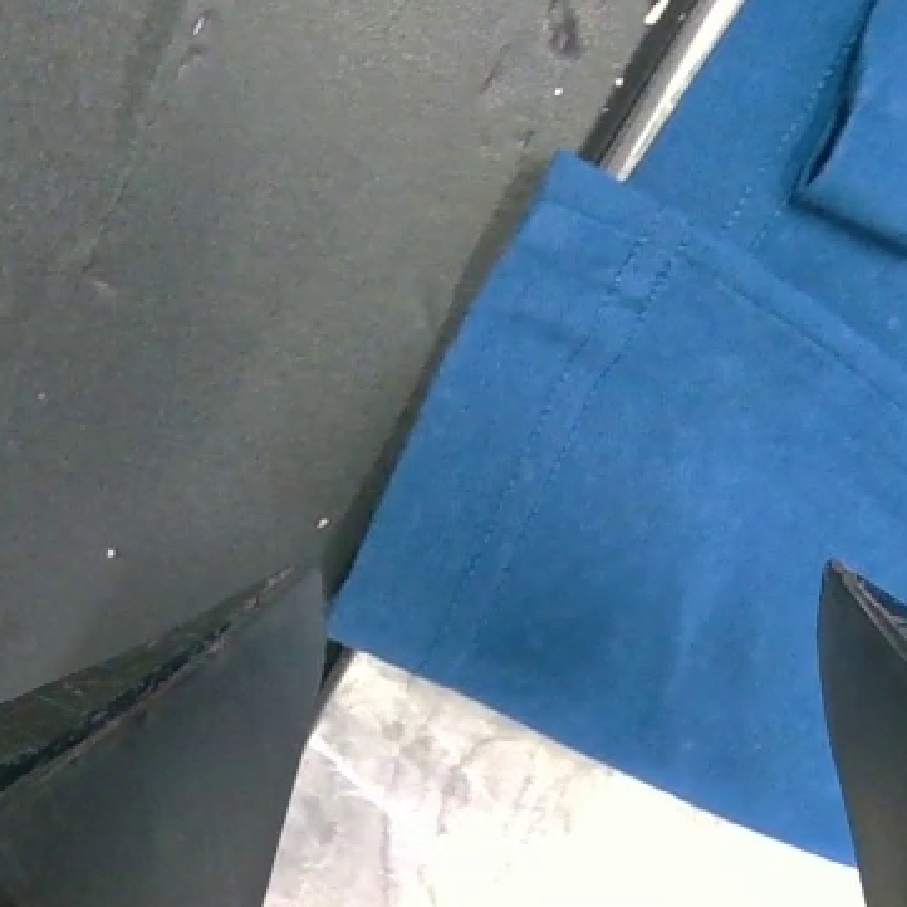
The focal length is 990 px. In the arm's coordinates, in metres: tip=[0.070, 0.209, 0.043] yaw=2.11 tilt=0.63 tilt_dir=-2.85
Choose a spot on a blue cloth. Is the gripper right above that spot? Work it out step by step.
Blue cloth: pixel (707, 395)
Spot straight below the gripper: (545, 530)
Error right in the picture ~ 0.030 m
Error up in the picture ~ 0.023 m
Picture right, in the arm's axes = (cos(yaw), sin(yaw)) = (cos(2.11), sin(2.11)) = (-0.513, 0.858)
Picture up, in the arm's axes = (-sin(yaw), cos(yaw)) = (-0.858, -0.513)
Move = error right * picture right + error up * picture up = 0.030 * (-0.513, 0.858) + 0.023 * (-0.858, -0.513) = (-0.035, 0.014) m
New position = tip + move = (0.070, 0.209) + (-0.035, 0.014) = (0.035, 0.223) m
Distance to move = sqrt((-0.035)**2 + 0.014**2) = 0.038 m
Lined up (within 0.02 m)? 0.038 >= 0.02, so no
